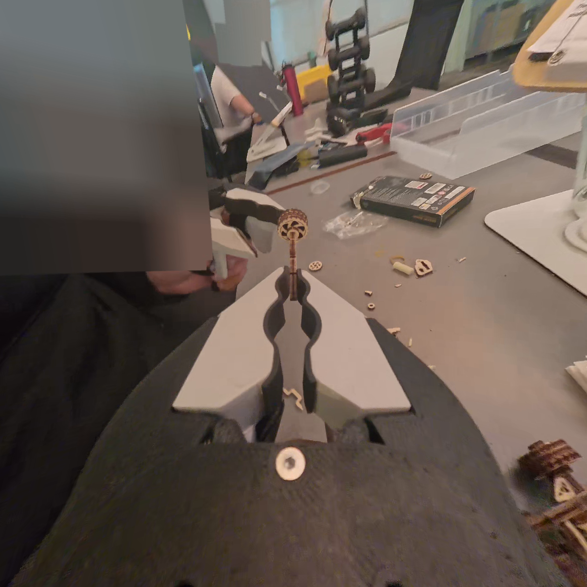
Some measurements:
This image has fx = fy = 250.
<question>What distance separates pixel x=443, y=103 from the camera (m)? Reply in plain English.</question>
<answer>Pixel x=443, y=103 is at a depth of 0.559 metres.</answer>
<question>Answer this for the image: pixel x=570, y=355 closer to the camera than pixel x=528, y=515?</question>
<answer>No</answer>
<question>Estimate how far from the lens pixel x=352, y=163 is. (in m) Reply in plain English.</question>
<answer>Relative to the camera, pixel x=352, y=163 sits at a depth of 0.661 metres.</answer>
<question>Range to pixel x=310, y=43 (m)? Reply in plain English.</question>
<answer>The depth of pixel x=310, y=43 is 3.858 metres.</answer>
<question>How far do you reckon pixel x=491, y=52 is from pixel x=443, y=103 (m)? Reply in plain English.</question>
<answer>Between pixel x=491, y=52 and pixel x=443, y=103, the distance is 4.999 metres.</answer>
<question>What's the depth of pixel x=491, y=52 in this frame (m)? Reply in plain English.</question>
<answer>The depth of pixel x=491, y=52 is 3.576 metres.</answer>
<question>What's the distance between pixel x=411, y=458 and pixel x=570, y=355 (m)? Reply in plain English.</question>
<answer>The straight-line distance between pixel x=411, y=458 and pixel x=570, y=355 is 0.273 metres.</answer>
